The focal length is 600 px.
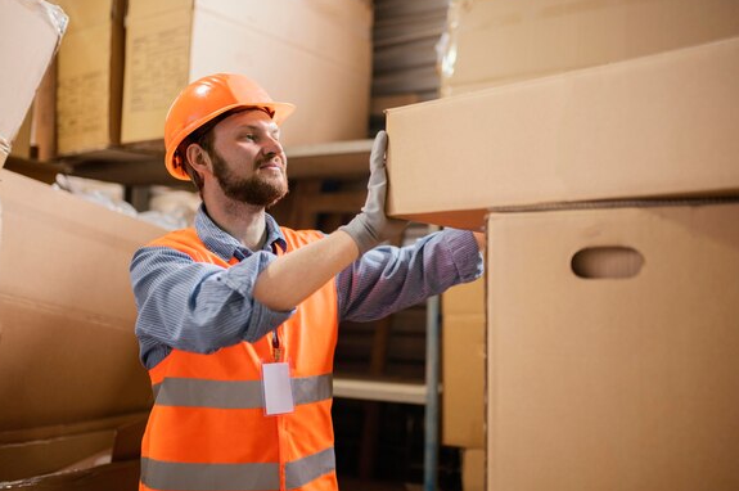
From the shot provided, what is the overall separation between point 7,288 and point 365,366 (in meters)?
1.62

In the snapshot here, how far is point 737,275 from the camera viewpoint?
0.74 metres

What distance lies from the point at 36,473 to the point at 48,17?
1290 mm

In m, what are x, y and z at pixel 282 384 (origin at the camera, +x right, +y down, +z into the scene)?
(-0.20, 0.32, 1.37)

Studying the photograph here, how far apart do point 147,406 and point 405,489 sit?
109cm

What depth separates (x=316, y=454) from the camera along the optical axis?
1433mm

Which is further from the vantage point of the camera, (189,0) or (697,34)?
(189,0)

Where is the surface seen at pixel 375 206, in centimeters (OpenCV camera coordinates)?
(1, -7, 105)

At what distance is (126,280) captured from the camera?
201 centimetres

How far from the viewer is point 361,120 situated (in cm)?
269

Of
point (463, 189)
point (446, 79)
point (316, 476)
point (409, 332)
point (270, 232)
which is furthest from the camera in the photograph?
point (409, 332)

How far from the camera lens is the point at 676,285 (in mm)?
762

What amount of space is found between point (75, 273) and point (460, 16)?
1.48 meters

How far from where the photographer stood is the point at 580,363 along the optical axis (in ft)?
2.63

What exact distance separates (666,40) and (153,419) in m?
1.71

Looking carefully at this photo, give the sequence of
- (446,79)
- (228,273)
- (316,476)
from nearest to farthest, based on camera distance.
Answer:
1. (228,273)
2. (316,476)
3. (446,79)

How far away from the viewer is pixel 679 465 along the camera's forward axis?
744mm

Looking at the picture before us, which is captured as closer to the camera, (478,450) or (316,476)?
(316,476)

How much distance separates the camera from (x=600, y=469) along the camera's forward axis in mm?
778

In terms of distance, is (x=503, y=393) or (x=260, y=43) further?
(x=260, y=43)

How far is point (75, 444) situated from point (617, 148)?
6.10 ft

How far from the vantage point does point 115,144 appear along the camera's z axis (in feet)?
7.52

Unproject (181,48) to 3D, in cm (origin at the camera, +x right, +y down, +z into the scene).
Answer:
(-65, -69, 209)
